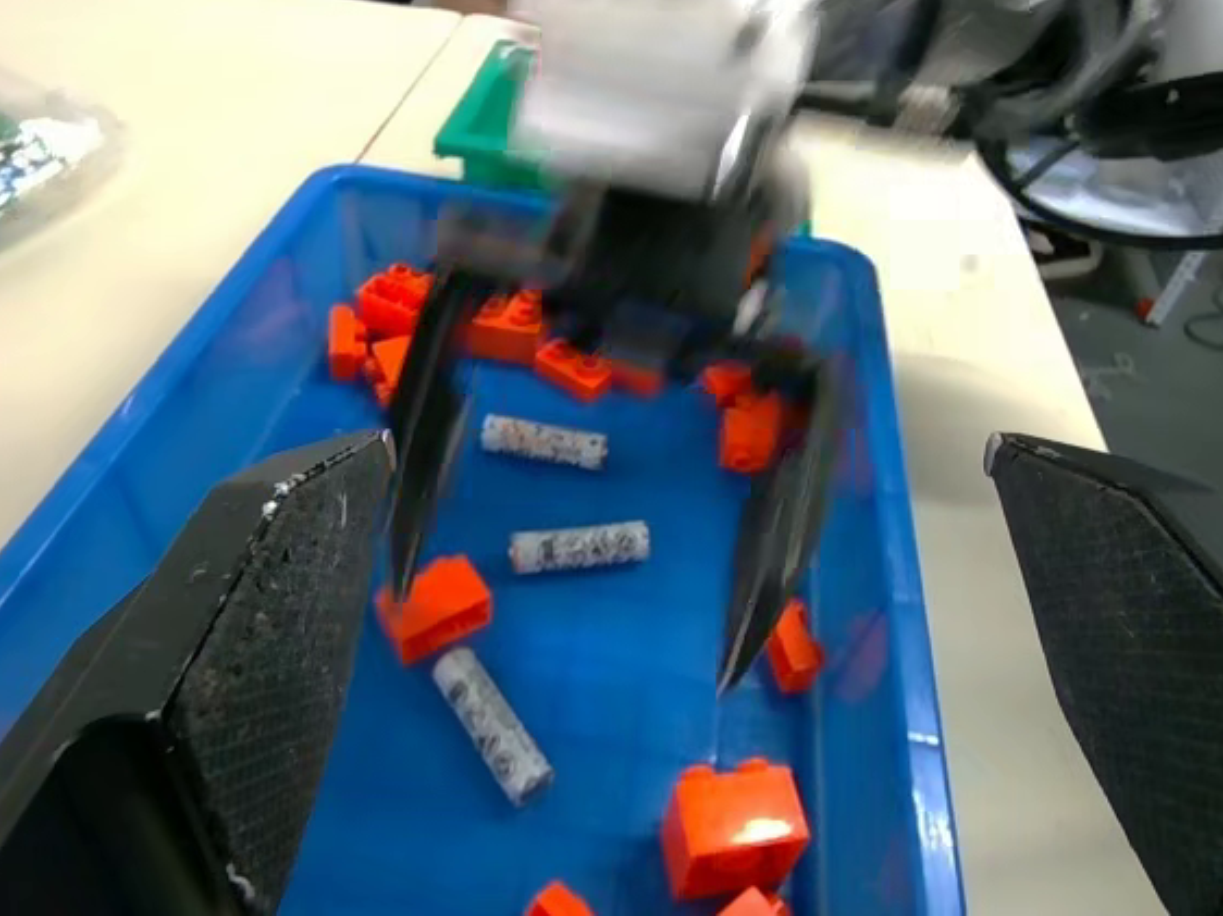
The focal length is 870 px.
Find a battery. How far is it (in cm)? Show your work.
Location: (521, 769)
Endpoints: (442, 656), (536, 792)
Size in the image = √((536 - 442)² + (792 - 656)²) = 165 px
Actual size ≈ 4.6 cm
Distance from the camera = focal length × actual size / size in the image = 870 × 4.6 / 165 = 24.3 cm
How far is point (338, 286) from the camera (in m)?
0.365
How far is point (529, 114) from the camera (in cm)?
13.7
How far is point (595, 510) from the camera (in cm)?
31.2
